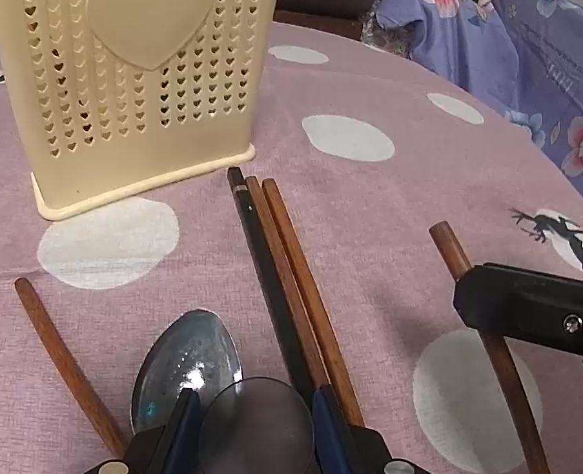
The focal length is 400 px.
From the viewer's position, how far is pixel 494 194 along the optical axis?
268 millimetres

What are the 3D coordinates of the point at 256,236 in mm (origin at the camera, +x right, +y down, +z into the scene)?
(-16, -1, 185)

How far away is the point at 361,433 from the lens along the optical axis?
9.0 cm

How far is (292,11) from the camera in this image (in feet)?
2.07

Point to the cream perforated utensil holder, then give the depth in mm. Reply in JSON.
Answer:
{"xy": [133, 69], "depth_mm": 157}

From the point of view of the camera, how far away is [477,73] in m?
0.70

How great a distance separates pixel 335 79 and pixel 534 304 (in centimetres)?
33.4

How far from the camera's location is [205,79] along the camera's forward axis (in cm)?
18.5

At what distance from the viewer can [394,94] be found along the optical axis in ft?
1.23

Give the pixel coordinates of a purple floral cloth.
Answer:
[579,76]

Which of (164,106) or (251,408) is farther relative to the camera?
(164,106)

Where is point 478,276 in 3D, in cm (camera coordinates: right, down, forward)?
(5.5, 1.0, 10.6)

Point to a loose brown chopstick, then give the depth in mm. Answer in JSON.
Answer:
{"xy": [57, 340], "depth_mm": 128}

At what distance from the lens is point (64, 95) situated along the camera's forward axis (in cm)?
14.5

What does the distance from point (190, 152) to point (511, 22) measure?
104.8cm

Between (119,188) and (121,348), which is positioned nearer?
(121,348)

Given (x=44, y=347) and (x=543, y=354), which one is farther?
(x=543, y=354)

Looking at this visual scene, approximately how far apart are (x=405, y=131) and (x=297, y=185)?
0.451 feet

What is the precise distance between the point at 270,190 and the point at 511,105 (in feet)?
2.91

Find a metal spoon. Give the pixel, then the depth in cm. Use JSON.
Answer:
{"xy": [186, 360], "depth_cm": 11.9}

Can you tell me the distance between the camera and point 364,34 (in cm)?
68.4
